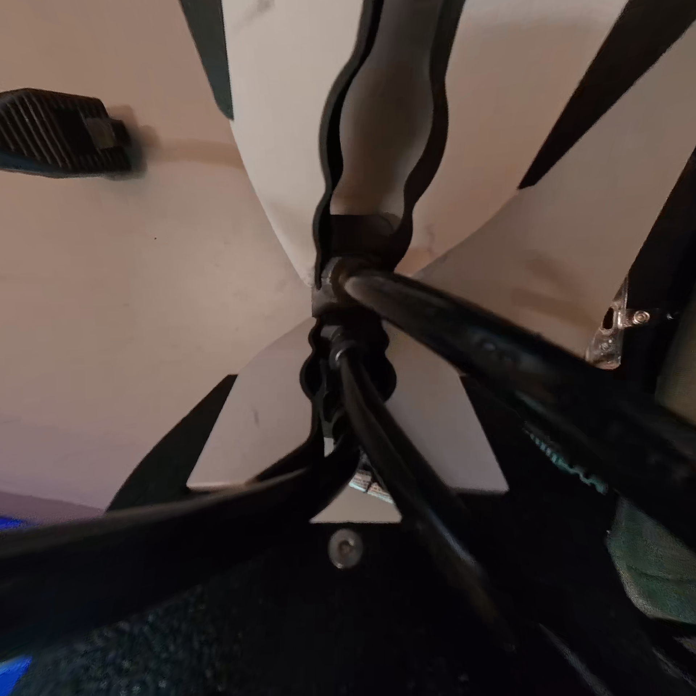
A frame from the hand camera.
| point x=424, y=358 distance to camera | 10 centimeters |
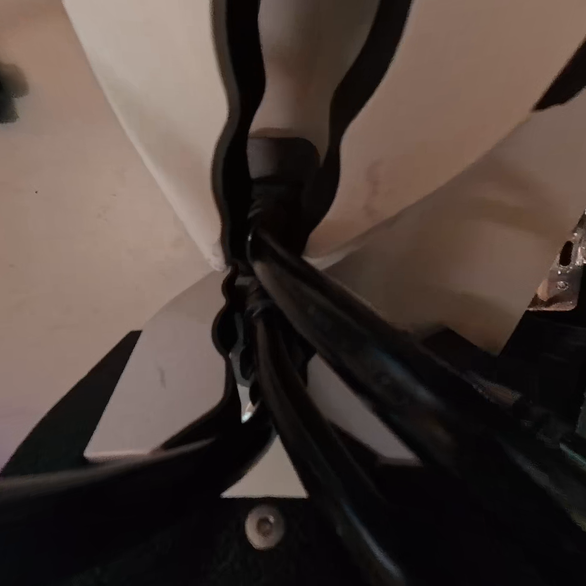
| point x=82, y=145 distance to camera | 14 centimeters |
